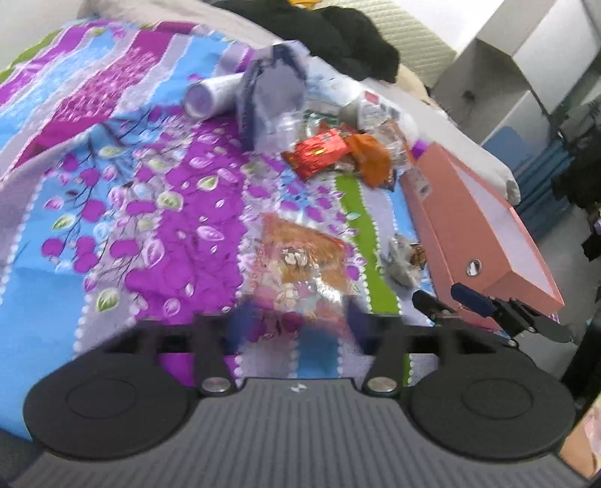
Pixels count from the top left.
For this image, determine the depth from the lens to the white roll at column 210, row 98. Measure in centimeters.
33.5

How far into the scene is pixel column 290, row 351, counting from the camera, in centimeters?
20.8

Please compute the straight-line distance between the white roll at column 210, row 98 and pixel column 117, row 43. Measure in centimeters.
29.7

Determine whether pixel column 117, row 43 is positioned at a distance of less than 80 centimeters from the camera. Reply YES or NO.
YES

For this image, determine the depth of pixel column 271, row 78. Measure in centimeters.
30.7

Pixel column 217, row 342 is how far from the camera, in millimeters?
83

